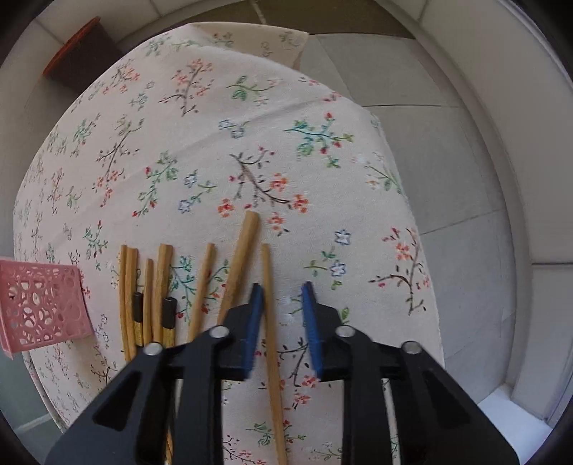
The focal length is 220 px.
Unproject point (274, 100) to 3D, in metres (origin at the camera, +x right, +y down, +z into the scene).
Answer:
(-0.006, -0.095, 0.134)

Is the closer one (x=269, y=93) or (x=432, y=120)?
(x=269, y=93)

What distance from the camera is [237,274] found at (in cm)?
12.4

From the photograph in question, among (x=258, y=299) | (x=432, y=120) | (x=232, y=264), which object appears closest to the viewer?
(x=258, y=299)

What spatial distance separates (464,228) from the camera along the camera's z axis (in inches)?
14.12

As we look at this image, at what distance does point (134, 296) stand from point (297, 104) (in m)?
0.175

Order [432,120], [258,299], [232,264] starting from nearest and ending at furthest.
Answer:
[258,299] → [232,264] → [432,120]

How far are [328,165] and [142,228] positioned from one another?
0.436ft

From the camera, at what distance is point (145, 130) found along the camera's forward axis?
0.141 metres

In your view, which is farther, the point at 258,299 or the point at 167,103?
the point at 167,103

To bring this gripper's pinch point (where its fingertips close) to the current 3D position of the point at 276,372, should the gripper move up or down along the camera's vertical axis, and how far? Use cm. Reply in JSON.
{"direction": "down", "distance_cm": 4.8}

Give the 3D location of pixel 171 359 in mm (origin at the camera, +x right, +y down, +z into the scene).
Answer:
(-41, 45, 64)

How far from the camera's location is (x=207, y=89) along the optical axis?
0.137 m

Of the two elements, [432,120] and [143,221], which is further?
[432,120]

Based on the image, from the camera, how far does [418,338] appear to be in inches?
4.45

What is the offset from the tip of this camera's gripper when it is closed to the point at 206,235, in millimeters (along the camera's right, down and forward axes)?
(-47, -37, 1)

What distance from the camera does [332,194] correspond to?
4.95 inches

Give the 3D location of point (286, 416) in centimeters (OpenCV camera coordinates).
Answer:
(0.3, 12.5, 11.5)

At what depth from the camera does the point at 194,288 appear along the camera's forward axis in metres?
0.128

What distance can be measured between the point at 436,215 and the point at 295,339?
404 millimetres

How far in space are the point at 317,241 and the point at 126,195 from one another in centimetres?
14.6

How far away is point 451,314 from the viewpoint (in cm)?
34.8

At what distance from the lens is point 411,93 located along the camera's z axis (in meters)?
0.391

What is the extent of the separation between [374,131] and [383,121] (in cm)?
34.0

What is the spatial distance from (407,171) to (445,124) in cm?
20.9

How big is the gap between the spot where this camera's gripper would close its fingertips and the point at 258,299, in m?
0.029

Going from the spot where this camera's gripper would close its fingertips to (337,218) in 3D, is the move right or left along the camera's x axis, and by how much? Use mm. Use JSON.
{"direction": "right", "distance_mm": 30}
